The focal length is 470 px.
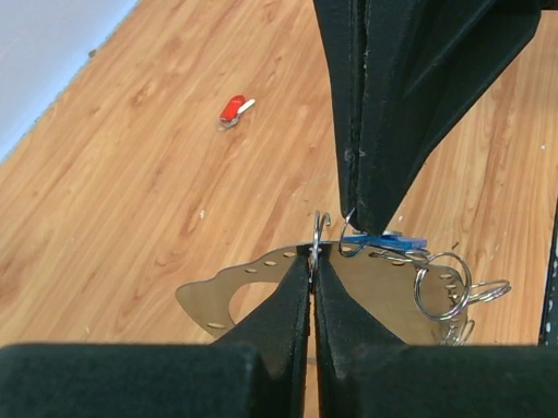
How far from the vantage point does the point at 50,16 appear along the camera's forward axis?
2.442 ft

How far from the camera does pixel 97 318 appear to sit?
1.631 feet

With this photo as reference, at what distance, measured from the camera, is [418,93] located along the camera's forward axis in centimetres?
11.5

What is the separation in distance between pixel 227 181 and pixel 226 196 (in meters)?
0.022

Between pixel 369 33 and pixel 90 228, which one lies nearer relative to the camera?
pixel 369 33

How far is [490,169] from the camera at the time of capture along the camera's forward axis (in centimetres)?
46.0

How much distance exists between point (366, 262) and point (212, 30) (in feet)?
2.228

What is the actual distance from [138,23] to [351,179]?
0.804 meters

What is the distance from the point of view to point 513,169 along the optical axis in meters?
0.452

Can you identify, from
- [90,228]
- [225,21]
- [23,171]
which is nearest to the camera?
[90,228]

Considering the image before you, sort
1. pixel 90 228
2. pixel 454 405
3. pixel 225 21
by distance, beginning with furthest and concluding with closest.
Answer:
pixel 225 21
pixel 90 228
pixel 454 405

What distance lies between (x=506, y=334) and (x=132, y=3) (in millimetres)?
827

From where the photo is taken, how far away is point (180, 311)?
47.3cm

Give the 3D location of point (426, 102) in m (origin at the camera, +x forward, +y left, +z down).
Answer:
(0.121, -0.039, -0.028)

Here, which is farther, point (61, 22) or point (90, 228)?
point (61, 22)

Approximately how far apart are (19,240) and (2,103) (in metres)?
0.238

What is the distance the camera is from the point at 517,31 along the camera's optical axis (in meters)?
0.127

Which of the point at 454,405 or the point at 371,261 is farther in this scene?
the point at 371,261

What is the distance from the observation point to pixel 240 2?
76.4 cm

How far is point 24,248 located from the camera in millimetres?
584

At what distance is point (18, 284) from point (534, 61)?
646mm

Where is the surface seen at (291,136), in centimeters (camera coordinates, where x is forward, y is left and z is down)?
(56.4, -1.5, -8.6)

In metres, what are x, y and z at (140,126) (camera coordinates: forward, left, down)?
(0.654, 0.187, -0.113)
